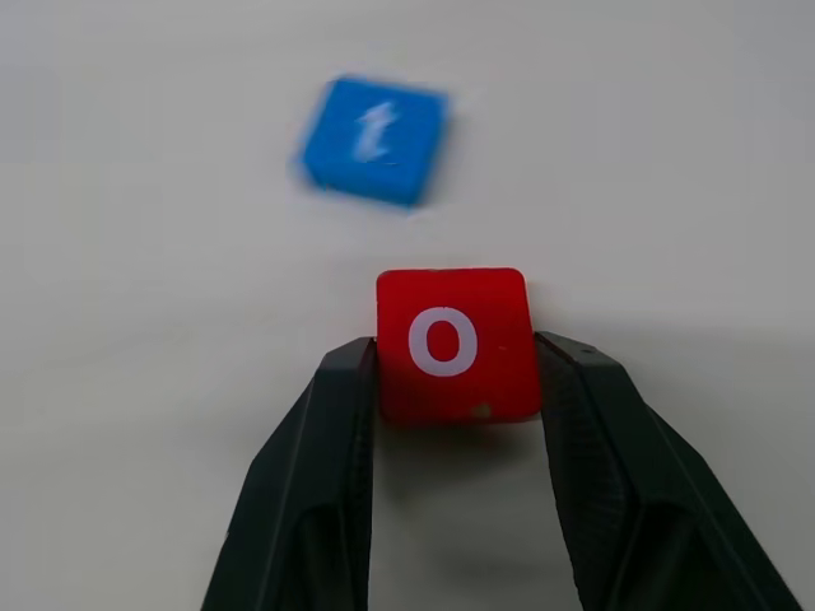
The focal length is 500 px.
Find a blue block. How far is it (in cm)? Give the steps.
Pixel: (372, 147)
Opposite edges: (314, 125), (436, 152)
Apparent size = √((436 - 314)² + (152 - 125)²) = 125 px
Real size ≈ 3.2 cm
Distance = focal length × real size / apparent size = 500 × 3.2 / 125 = 12.8 cm
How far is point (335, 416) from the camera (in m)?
0.069
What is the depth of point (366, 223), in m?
0.126
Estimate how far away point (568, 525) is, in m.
0.079
